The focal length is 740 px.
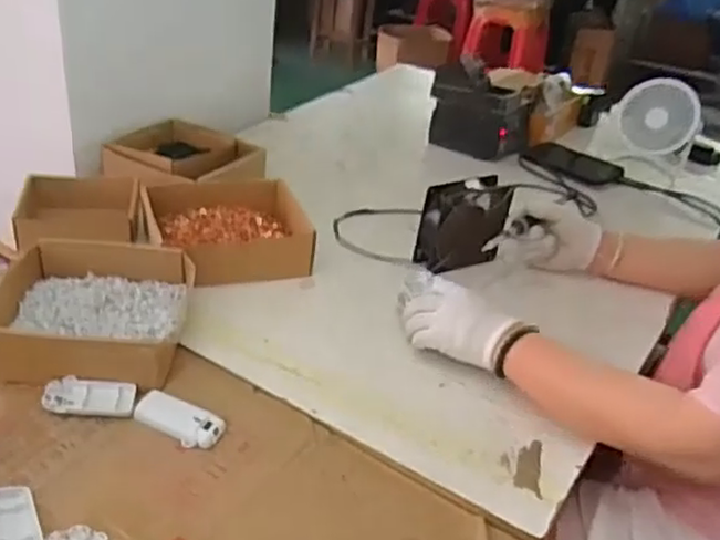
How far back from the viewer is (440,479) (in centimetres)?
72.3

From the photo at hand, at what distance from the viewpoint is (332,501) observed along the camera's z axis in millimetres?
681

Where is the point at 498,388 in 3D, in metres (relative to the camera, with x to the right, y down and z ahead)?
(0.148, 0.133, 0.839)

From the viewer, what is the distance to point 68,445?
68.1cm

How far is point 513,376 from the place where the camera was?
2.673ft

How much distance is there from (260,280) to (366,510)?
0.375 metres

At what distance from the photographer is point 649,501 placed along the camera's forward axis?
0.829 metres

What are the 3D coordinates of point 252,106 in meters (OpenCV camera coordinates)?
(-0.207, -0.304, 1.411)

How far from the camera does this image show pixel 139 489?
2.120 feet

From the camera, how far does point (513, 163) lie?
1.344m

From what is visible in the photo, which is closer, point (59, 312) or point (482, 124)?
point (59, 312)

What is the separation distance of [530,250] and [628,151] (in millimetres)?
443

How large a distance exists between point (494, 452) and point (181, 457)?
31.4 cm

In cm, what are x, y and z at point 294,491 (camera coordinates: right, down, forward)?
(-6.2, 21.0, 68.1)

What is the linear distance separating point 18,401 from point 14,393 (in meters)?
0.011

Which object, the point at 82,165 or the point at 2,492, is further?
the point at 82,165

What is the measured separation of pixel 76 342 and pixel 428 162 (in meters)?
0.763

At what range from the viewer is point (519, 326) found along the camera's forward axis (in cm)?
82.3

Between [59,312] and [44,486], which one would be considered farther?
[59,312]

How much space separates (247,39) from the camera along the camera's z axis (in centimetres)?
134.9

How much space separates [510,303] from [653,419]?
314mm

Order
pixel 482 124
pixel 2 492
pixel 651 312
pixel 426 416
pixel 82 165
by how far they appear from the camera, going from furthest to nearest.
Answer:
pixel 482 124, pixel 82 165, pixel 651 312, pixel 426 416, pixel 2 492

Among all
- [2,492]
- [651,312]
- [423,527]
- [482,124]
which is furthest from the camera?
[482,124]
